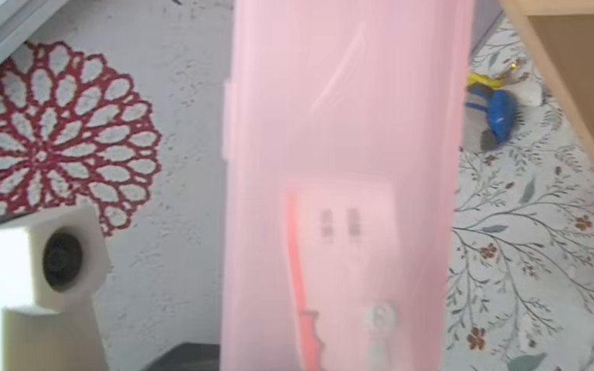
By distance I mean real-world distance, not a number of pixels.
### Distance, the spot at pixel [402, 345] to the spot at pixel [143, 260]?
50.2 centimetres

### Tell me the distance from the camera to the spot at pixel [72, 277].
23.1 centimetres

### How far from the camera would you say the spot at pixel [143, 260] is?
64.7 centimetres

